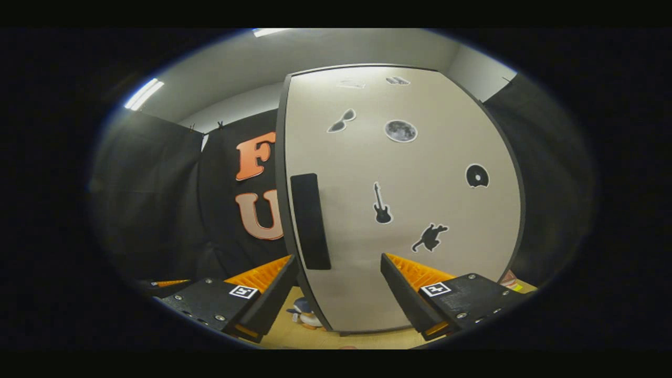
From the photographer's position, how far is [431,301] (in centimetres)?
5.5

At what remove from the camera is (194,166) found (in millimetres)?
516

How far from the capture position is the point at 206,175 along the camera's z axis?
536mm

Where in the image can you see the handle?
(311, 221)

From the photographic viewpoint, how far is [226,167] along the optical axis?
0.57 metres

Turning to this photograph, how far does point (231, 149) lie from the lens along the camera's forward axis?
0.58 meters

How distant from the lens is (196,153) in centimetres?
52.0

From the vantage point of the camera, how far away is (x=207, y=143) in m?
0.54

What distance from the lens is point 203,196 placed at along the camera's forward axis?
0.53 meters
